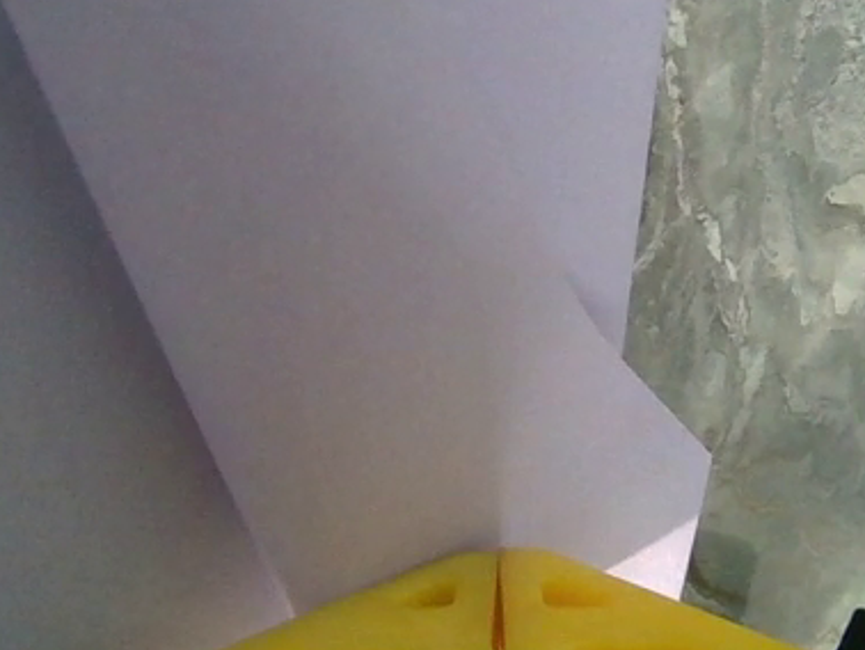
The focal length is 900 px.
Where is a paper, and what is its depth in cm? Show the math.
Position in the image: (406, 390)
Edge pixels: (107, 223), (430, 32)
Size in pixels = sqrt((430 - 107)**2 + (223 - 32)**2) = 375 px
Physical size ~ 3.3 cm
Distance from the camera = focal length * physical size / size in pixels = 900 * 3.3 / 375 = 7.9 cm
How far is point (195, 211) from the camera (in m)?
0.070
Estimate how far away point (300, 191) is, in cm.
7.5
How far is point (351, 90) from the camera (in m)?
0.076
